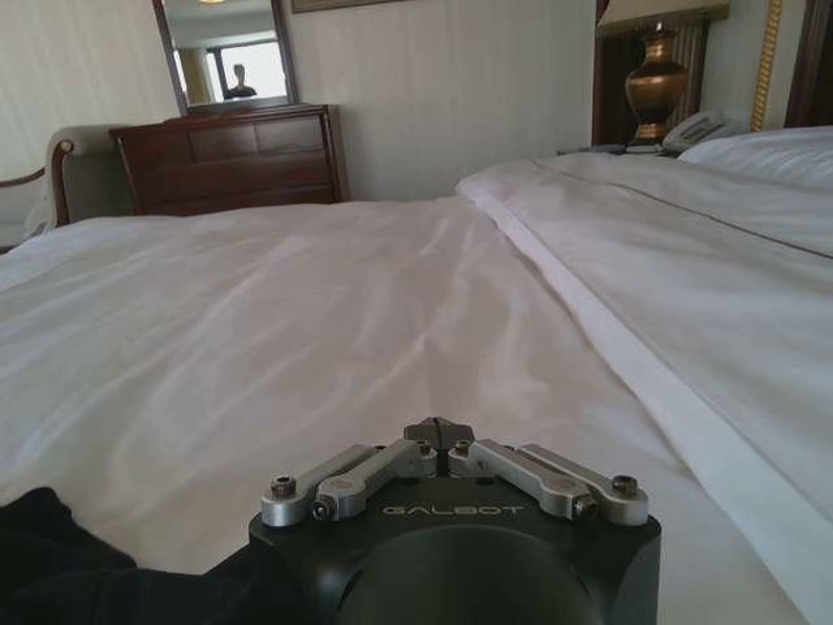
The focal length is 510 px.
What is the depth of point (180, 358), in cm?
51.0
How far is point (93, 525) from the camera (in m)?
0.32
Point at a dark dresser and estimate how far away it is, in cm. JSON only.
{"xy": [198, 163], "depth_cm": 269.4}
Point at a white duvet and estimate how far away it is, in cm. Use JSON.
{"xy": [189, 358], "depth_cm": 50.7}
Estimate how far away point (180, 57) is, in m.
2.88
